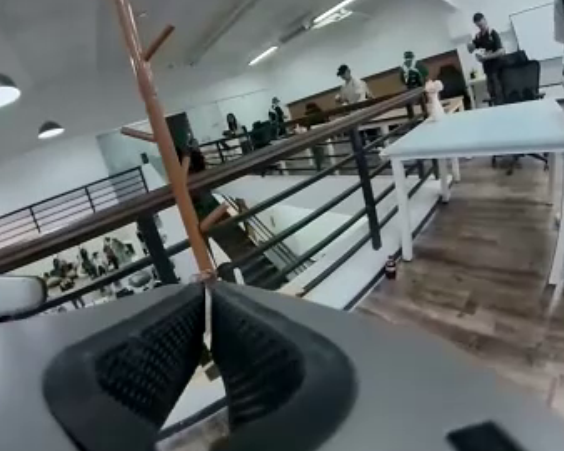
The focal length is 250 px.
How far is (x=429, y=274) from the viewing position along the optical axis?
1.694 m

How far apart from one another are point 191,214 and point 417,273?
1683mm

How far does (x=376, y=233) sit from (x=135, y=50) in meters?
1.815

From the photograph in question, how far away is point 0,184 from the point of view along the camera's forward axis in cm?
343.6

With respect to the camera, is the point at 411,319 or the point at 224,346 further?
the point at 411,319

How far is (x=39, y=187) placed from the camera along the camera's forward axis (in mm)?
4159

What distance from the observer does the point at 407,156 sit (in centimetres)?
153.7

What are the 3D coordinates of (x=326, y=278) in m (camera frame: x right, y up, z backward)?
(0.284, -0.336, -1.691)

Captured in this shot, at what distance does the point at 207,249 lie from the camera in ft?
1.930

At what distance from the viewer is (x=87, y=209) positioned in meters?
5.195

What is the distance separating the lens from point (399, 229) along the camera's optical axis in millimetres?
2021

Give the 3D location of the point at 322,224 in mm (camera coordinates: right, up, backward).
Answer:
(656, 6, -4200)

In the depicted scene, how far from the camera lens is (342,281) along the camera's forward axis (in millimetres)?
1682

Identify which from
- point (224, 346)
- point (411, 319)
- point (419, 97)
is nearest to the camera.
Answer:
point (224, 346)

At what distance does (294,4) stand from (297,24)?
0.806m

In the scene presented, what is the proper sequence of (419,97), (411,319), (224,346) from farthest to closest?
(419,97)
(411,319)
(224,346)

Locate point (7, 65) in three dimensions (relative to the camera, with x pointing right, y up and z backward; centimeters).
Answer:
(-440.5, 238.3, -189.5)

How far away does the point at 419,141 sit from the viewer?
1.593 metres

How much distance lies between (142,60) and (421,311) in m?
1.752

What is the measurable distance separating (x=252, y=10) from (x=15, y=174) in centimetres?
672.3

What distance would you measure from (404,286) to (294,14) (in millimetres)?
5844

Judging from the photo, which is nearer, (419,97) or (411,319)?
(411,319)
